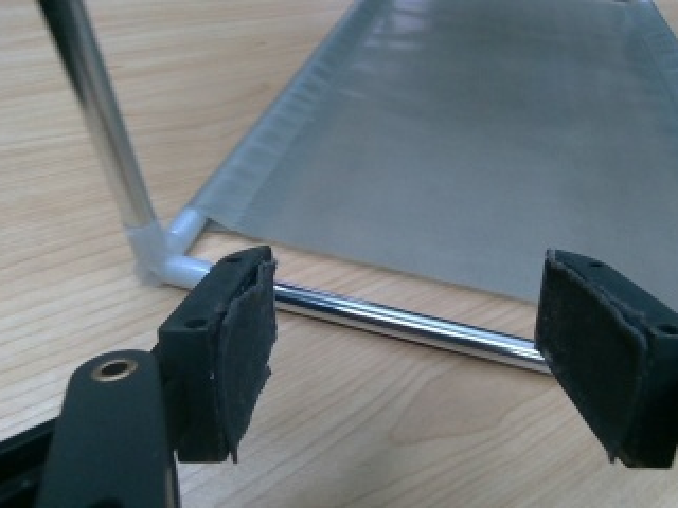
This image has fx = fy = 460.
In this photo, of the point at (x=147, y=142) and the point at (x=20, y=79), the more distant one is the point at (x=20, y=79).
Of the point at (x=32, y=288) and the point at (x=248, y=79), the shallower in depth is the point at (x=32, y=288).
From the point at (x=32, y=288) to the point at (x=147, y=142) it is 97 millimeters.
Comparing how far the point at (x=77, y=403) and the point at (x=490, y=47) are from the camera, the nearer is the point at (x=77, y=403).
